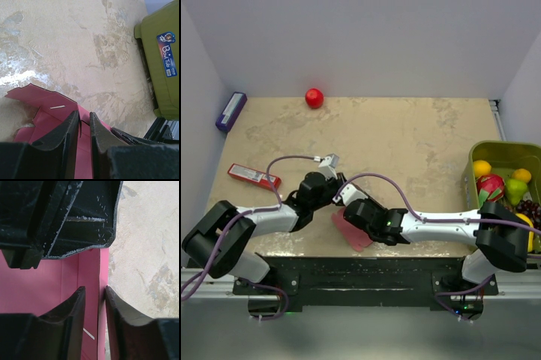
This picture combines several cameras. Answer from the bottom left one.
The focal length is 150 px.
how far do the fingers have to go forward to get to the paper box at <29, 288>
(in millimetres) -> 19 mm.
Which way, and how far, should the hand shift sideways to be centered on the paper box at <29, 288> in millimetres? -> Left by 81 mm.
